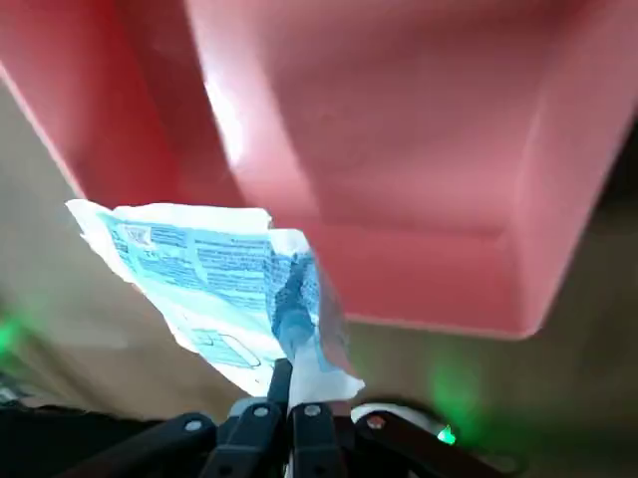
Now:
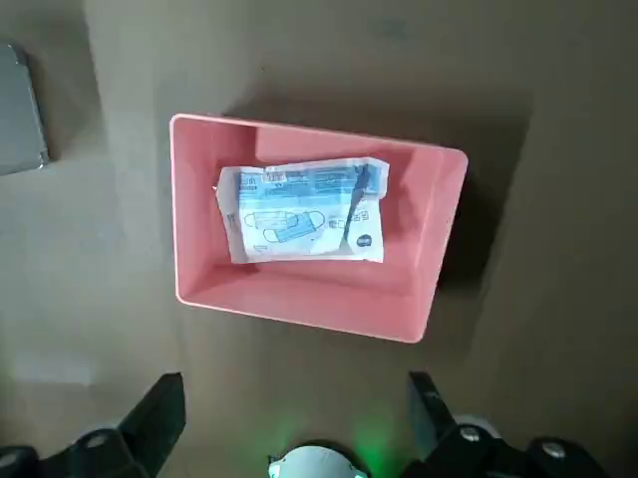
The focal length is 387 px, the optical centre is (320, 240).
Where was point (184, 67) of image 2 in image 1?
out of view
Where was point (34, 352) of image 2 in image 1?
[61, 321]
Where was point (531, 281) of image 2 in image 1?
out of view
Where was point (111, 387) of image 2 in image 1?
[148, 350]
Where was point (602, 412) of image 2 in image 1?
out of view
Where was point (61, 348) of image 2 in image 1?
[82, 317]
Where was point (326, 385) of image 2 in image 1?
[388, 345]
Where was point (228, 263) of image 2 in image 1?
hidden
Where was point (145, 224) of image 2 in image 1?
hidden
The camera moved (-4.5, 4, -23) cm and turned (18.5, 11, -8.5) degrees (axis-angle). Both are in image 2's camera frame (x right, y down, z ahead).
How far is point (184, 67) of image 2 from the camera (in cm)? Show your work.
In image 1: out of view, so can't triangulate
Depth: about 49.9 cm
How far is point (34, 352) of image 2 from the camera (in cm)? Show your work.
In image 1: (61, 321)
Lens distortion: small
Corrected for the turn = (61, 321) rotated by (-18.5, -11, 8.5) degrees = (-135, 435)
Shift in x = -135 - 34 = -169 px
Pixels from centre = -135 - 320 = -455 px
Depth = (focal length * move right - pixels from centre * move ahead) / shift = (387 * (-4.5) - (-455) * (-23)) / (-169) = (-1741.5 - 10465) / (-169) = -12206.5 / (-169) = 72.2 cm
